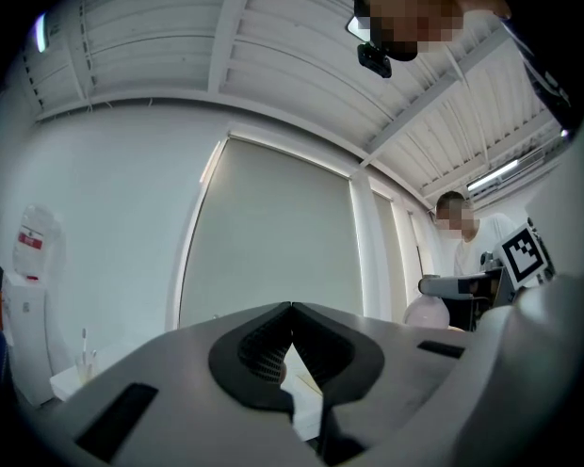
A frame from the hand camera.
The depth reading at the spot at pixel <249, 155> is 1.25 meters.
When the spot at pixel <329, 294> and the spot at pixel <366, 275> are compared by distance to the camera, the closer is the spot at pixel <329, 294>.
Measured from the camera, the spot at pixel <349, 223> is 1.53 meters away.
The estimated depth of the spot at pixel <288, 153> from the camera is 1.46 meters.
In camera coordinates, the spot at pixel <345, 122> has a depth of 1.38 meters.
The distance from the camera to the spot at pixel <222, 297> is 0.81 meters.
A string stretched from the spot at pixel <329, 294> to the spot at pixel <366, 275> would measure 0.51 meters.
